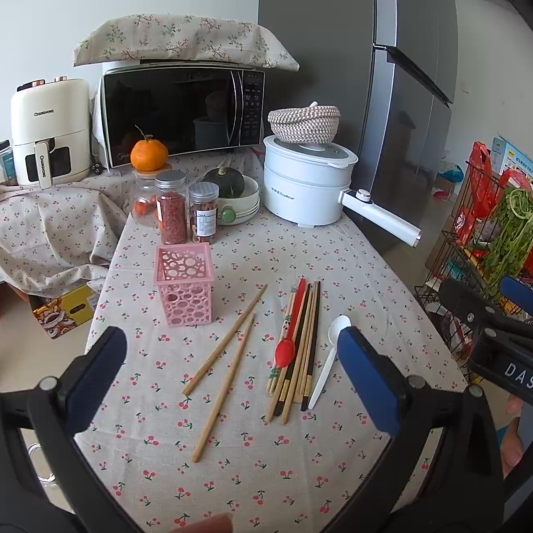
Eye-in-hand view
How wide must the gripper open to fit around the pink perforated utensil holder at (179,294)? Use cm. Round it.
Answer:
about 7 cm
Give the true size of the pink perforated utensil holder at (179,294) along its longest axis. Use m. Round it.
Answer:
about 0.12 m
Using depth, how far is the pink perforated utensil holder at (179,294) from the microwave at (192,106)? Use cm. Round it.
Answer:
about 50 cm
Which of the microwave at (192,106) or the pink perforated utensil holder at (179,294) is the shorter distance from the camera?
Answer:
the pink perforated utensil holder
